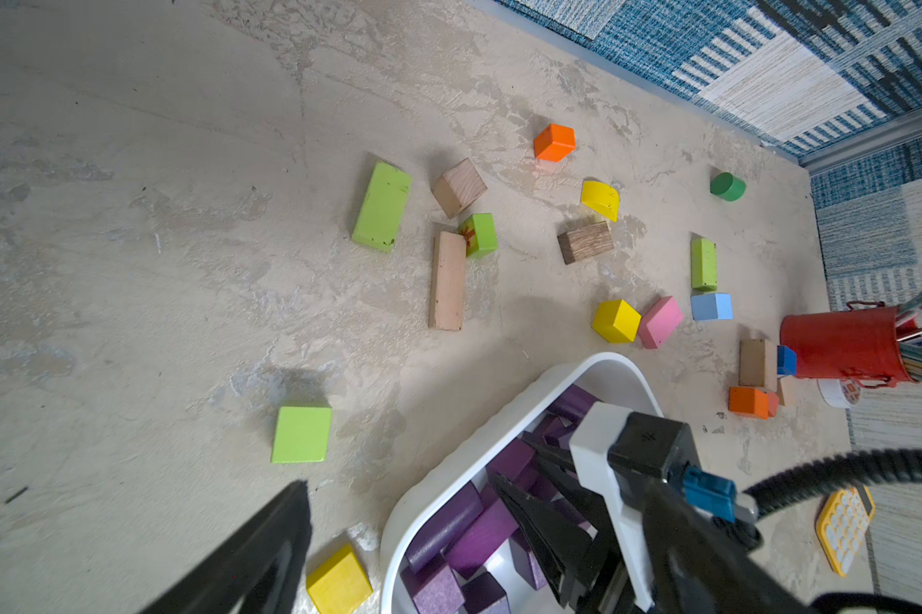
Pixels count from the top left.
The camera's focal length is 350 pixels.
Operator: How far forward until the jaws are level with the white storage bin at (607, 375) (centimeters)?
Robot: 17.7 centimetres
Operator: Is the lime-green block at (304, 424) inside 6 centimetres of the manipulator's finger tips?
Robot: No
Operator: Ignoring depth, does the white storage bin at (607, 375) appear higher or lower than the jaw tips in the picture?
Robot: Higher
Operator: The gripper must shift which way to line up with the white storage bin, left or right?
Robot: Right
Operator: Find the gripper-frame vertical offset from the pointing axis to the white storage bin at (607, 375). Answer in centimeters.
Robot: Down 10.1 centimetres
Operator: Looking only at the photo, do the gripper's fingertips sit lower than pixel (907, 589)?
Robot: No
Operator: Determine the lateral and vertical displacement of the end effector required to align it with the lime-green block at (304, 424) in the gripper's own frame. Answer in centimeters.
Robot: Left 10.3 centimetres, down 6.6 centimetres
